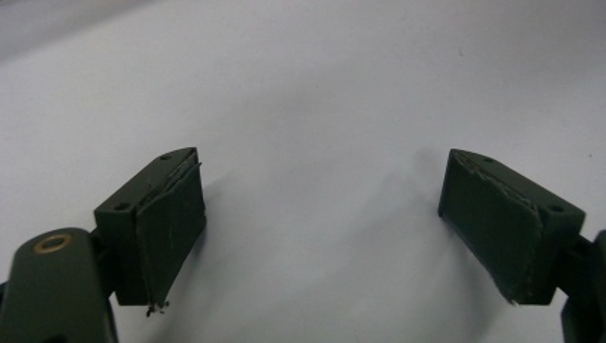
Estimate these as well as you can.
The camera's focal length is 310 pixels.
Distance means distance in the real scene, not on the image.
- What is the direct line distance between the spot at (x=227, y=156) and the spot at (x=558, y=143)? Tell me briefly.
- About 12.8 cm, straight-line.
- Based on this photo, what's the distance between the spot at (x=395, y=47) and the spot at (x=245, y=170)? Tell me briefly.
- 9.1 cm
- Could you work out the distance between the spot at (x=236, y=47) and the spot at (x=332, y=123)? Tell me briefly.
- Around 5.9 cm, point to point.
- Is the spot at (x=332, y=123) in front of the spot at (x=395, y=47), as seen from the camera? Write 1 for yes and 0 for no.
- 1
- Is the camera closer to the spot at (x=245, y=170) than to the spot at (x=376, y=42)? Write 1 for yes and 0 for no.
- 1
